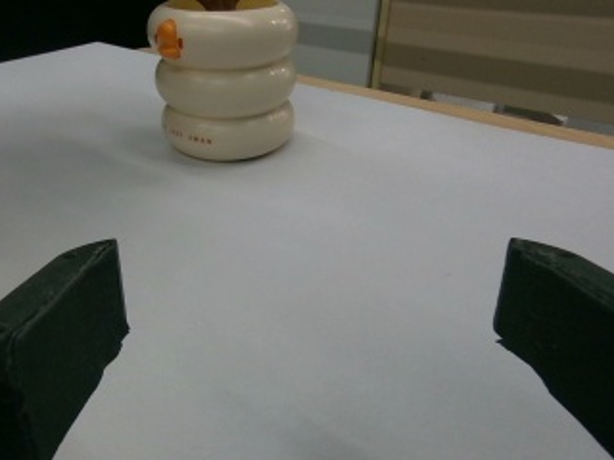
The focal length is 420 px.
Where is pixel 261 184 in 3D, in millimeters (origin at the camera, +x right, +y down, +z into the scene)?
(-30, -30, 278)

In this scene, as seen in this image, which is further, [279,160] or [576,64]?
[576,64]

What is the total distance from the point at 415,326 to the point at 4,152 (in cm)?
32.0

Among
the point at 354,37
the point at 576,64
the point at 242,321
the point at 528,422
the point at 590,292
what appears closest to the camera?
the point at 590,292

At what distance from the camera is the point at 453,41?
4.341ft

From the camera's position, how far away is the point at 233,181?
0.282 m

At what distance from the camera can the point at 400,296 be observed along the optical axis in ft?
0.652

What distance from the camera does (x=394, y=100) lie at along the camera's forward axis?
1.571 feet

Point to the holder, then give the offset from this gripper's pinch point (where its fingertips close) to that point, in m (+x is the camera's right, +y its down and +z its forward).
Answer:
(223,81), offset (-0.054, -0.103, 0.153)

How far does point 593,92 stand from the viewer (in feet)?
3.963

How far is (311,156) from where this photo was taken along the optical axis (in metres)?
0.318

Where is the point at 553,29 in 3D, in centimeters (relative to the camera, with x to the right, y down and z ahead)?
(66.4, -54.3, 117.7)

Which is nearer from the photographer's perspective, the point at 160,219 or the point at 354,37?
the point at 160,219

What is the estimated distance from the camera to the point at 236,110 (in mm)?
278

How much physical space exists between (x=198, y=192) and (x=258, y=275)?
0.090 metres

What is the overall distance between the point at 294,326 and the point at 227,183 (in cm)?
13.2

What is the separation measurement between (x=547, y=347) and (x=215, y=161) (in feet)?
0.841

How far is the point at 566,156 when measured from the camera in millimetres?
333
